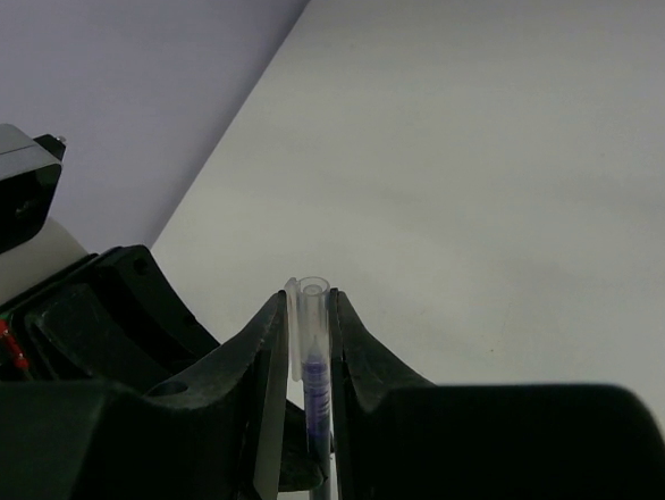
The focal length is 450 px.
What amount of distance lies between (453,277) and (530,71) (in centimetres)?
21.4

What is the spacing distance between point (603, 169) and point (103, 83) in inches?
24.02

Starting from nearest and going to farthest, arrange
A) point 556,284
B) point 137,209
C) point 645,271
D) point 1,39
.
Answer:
point 645,271 < point 556,284 < point 1,39 < point 137,209

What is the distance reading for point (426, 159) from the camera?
1.444 ft

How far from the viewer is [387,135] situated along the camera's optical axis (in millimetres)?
490

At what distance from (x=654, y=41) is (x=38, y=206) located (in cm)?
44.1

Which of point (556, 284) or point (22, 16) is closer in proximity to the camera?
point (556, 284)

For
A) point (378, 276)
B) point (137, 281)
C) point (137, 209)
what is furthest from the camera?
point (137, 209)

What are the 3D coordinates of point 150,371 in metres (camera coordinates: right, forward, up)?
(-0.070, 0.172, -0.047)

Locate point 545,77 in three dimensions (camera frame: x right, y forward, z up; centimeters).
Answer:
(19.2, 40.2, 15.5)

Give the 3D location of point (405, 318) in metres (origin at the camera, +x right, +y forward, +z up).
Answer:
(0.060, 0.374, -0.057)

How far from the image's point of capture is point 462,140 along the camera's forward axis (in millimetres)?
426

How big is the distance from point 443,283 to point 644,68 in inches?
9.07

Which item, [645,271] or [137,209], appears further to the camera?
[137,209]

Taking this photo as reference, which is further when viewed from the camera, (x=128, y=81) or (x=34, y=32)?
(x=128, y=81)

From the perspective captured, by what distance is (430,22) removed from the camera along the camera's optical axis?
539 millimetres

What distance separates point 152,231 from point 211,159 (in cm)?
14.9

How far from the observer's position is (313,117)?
23.21 inches

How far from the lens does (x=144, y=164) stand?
0.676 m

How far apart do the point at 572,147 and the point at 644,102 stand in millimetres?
57

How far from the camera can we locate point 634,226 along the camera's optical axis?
303 mm

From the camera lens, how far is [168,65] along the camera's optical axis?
25.88 inches

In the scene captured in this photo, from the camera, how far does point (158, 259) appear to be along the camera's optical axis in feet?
2.172
